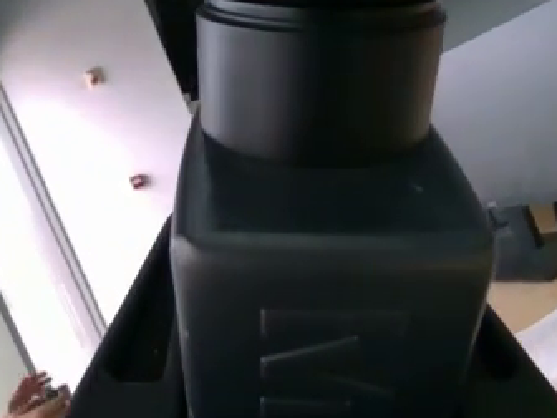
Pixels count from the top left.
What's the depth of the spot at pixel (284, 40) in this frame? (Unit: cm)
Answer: 6.4cm
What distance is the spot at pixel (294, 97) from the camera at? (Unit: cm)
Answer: 6.7cm
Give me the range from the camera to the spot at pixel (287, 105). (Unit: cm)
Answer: 6.7cm
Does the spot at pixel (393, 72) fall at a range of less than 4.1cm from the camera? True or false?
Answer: False
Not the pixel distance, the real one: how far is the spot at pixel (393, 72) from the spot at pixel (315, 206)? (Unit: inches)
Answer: 0.7in
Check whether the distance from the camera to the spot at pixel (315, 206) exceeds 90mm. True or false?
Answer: False
